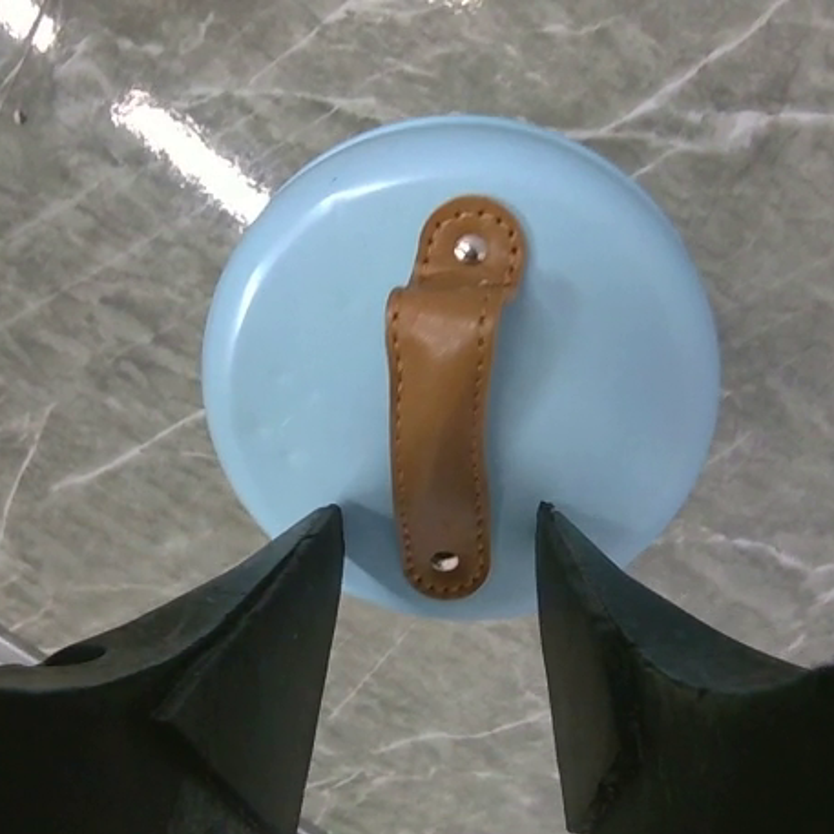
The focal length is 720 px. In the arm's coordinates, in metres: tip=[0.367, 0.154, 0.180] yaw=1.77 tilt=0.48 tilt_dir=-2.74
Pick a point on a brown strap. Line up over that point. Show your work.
Brown strap: at (469, 263)
Where the gripper would land: (434, 523)
Offset right in the image ≈ 0.008 m
Offset up in the image ≈ 0.054 m
Image right, in the arm's axes = (cos(yaw), sin(yaw)) = (cos(1.77), sin(1.77)) = (-0.198, 0.980)
Image up, in the arm's axes = (-sin(yaw), cos(yaw)) = (-0.980, -0.198)
Move = offset right × image right + offset up × image up = 0.008 × (-0.198, 0.980) + 0.054 × (-0.980, -0.198) = (-0.055, -0.003) m
New position = tip + move = (0.367, 0.154) + (-0.055, -0.003) = (0.312, 0.151) m
Distance to move = √((-0.055)² + (-0.003)²) = 0.055 m
Lined up to begin with (within 0.02 m)? 0.055 ≥ 0.02, so no
